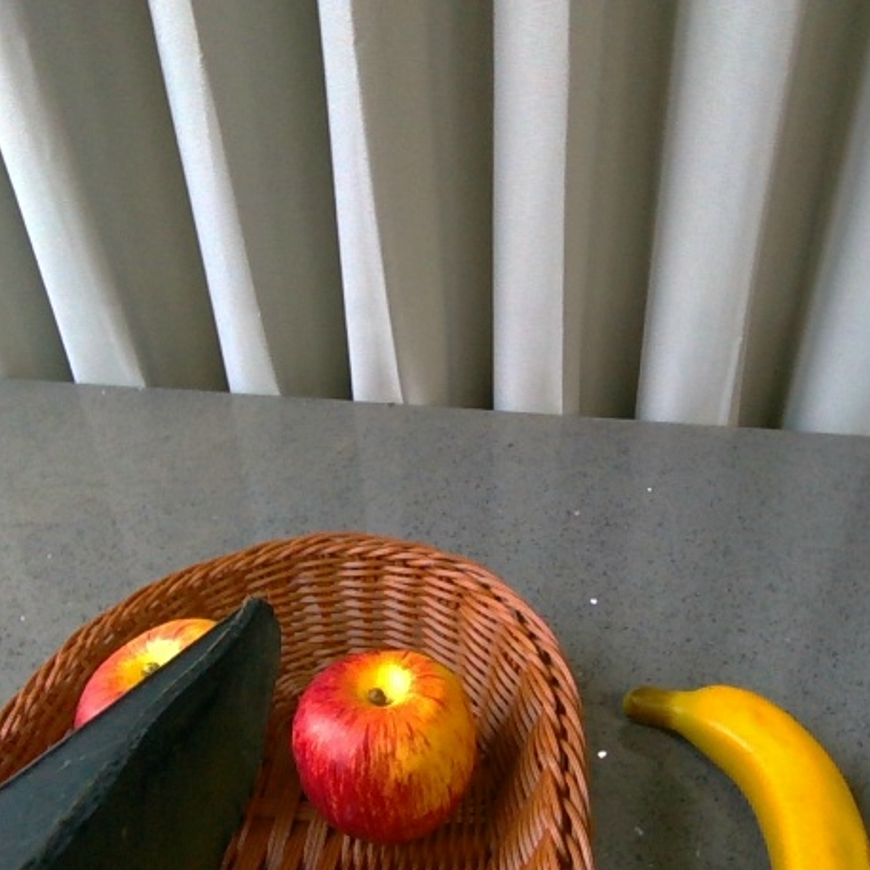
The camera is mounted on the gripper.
(1) If a card slides sideways across the lens and the apple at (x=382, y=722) is still visible after the banana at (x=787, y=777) is hidden, which side did the card come from, left or right?
Solution: right
(2) The apple is not as close as the banana to which side edge of the photo, left or right?
Solution: right
